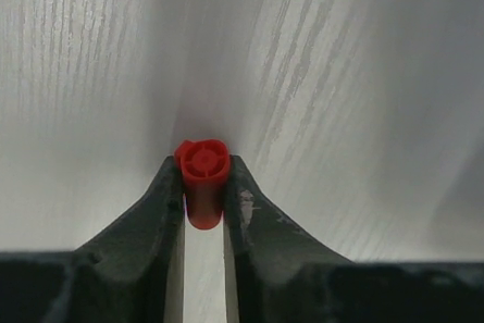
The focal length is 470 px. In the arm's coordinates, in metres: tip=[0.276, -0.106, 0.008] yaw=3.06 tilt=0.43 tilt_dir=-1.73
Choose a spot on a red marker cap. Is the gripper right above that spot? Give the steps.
Red marker cap: at (202, 156)
Where the gripper would land: (205, 160)
Offset right in the image ≈ -0.001 m
Offset up in the image ≈ 0.013 m
Image right, in the arm's axes = (cos(yaw), sin(yaw)) = (cos(3.06), sin(3.06)) = (-0.997, 0.082)
Image up, in the arm's axes = (-sin(yaw), cos(yaw)) = (-0.082, -0.997)
Move = offset right × image right + offset up × image up = -0.001 × (-0.997, 0.082) + 0.013 × (-0.082, -0.997) = (0.000, -0.013) m
Goal = tip + move = (0.276, -0.106) + (0.000, -0.013) = (0.276, -0.119) m
Distance to move = √(0.000² + (-0.013)²) = 0.013 m
Lined up (within 0.02 m)? 0.013 < 0.02, so yes
